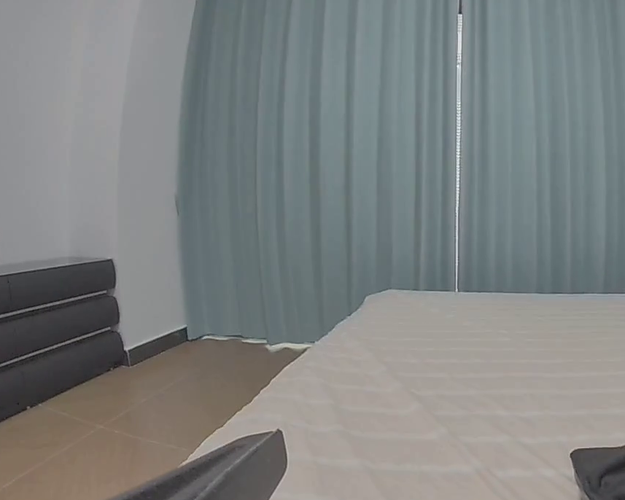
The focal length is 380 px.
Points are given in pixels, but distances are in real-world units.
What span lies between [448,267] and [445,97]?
2.870 ft

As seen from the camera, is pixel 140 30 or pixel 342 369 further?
pixel 140 30

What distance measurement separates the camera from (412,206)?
72.86 inches

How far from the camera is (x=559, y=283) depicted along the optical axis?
161.0 centimetres

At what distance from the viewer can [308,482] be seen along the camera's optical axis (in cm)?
41.3

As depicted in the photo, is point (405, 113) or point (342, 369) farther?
point (405, 113)

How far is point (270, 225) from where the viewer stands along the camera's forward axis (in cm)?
214.9

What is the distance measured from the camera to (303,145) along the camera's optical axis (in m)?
2.056

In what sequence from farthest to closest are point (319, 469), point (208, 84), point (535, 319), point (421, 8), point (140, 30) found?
point (208, 84) > point (140, 30) > point (421, 8) > point (535, 319) > point (319, 469)

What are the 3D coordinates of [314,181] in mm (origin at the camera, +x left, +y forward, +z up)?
(-3, 2046, 358)

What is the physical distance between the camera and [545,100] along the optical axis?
1.575 metres

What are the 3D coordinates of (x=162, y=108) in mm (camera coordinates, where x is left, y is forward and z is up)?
(901, 2207, 794)

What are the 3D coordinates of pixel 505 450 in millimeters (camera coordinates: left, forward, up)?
(-234, 412, -268)

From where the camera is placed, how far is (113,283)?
2000 mm

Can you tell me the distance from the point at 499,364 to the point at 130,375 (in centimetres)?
177.4

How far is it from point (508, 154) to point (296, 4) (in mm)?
1498

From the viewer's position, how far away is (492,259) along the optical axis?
1.730m

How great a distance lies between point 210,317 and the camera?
92.94 inches

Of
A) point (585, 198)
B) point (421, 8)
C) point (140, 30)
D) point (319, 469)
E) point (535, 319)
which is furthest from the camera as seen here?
point (140, 30)

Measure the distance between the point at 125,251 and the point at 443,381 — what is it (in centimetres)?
186.8

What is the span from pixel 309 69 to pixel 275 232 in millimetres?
908

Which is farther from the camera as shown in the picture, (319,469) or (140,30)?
(140,30)

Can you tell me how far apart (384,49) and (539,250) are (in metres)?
1.333
